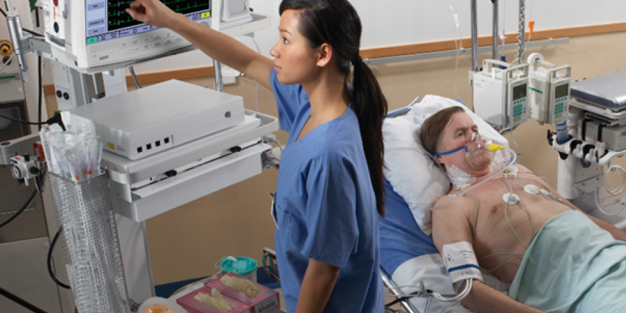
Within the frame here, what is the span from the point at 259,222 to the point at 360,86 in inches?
71.7

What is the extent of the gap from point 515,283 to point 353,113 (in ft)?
3.32

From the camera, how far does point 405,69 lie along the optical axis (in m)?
2.99

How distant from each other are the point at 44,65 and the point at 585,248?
2.16 meters

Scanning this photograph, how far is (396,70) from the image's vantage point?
2977mm

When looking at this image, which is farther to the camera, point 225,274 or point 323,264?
point 225,274

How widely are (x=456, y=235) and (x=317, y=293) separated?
0.90 meters

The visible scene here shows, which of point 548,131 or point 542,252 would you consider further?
point 548,131

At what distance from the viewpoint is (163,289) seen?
3.01 metres

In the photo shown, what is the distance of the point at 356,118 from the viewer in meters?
1.33

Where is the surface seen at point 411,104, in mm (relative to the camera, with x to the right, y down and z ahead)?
(445, -234, 2658)

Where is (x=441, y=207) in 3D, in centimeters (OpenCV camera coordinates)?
(48, 19, 220)

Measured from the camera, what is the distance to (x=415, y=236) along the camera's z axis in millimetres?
2204

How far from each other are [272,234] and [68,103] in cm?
163

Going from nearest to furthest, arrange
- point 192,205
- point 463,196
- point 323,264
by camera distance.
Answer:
point 323,264, point 463,196, point 192,205

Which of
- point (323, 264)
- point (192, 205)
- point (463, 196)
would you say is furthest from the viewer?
point (192, 205)

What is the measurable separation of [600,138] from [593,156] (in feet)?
0.27

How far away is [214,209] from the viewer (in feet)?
9.68

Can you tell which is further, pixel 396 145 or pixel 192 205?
pixel 192 205

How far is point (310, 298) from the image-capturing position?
130cm

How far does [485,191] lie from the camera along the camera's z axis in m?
2.27

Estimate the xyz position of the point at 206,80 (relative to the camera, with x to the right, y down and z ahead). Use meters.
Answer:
(-0.50, -0.35, 2.75)

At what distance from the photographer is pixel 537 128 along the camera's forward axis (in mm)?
3297
